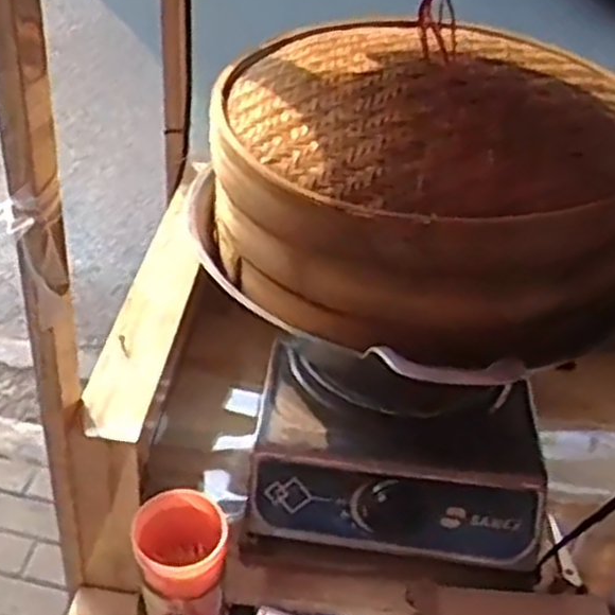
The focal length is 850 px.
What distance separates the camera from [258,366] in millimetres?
1016

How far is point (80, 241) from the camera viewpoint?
2.685 m

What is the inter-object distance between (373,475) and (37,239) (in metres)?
0.390

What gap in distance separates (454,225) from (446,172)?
6.0 cm

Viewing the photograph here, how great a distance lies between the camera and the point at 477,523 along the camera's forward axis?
0.786m

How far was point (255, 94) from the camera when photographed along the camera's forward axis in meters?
0.760

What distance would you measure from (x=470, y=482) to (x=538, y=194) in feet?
0.902

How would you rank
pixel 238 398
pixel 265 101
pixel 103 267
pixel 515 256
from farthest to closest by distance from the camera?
pixel 103 267 → pixel 238 398 → pixel 265 101 → pixel 515 256

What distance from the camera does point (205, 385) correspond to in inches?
40.99

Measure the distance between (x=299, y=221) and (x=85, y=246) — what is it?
2.163m

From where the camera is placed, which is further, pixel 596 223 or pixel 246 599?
pixel 246 599

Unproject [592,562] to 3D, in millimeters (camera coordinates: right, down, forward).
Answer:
(277, 251, 861)

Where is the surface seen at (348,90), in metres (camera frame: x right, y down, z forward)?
(0.034, -0.185, 0.737)

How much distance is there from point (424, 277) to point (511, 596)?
1.071ft

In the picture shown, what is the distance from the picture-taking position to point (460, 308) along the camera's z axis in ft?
2.223

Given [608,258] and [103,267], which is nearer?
[608,258]

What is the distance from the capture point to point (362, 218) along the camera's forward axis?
0.629 m

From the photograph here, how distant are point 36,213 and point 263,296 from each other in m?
0.238

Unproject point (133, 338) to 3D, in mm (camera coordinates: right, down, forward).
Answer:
(-180, 32, 860)

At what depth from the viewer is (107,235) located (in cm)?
274.0

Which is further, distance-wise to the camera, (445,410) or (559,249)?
(445,410)

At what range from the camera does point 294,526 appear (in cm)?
80.1

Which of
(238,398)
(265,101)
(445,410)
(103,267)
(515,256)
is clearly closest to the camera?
(515,256)
